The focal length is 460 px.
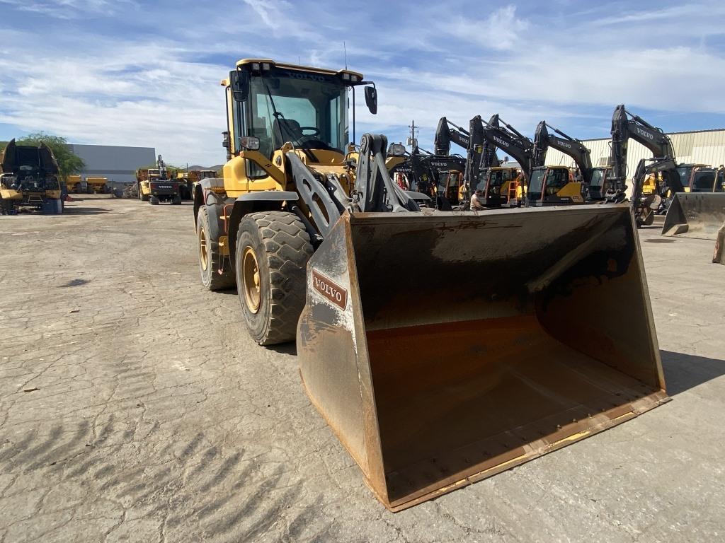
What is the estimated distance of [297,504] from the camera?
2.23m

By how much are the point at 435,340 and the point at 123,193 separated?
46.8 meters

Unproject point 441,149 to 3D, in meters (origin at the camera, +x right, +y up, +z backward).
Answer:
(3.53, 5.46, -20.67)

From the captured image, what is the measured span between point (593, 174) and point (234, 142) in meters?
17.7

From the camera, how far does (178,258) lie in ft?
30.2

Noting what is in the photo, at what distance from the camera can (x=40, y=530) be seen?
204 centimetres

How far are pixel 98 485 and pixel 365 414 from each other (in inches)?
55.4

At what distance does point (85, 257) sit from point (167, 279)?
9.99 ft

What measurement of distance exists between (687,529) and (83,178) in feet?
239

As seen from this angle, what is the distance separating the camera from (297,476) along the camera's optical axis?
2.43 meters

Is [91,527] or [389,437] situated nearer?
[91,527]

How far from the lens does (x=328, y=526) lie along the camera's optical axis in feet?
6.86

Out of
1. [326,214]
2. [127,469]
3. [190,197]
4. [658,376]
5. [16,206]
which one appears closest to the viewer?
[127,469]

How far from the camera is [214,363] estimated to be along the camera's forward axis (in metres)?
3.92

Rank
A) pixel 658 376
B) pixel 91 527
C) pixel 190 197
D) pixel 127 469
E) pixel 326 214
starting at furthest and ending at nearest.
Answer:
pixel 190 197, pixel 326 214, pixel 658 376, pixel 127 469, pixel 91 527

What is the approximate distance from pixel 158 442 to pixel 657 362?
337 cm

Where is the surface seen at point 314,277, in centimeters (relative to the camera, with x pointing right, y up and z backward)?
(-30, -4, -286)

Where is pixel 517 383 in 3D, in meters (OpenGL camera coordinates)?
(1.12, -0.81, -3.32)

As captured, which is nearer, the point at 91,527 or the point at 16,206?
the point at 91,527

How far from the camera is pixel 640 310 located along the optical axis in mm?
3342

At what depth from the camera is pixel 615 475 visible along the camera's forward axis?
245cm

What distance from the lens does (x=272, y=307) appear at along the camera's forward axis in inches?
150

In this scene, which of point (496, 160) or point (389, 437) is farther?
point (496, 160)
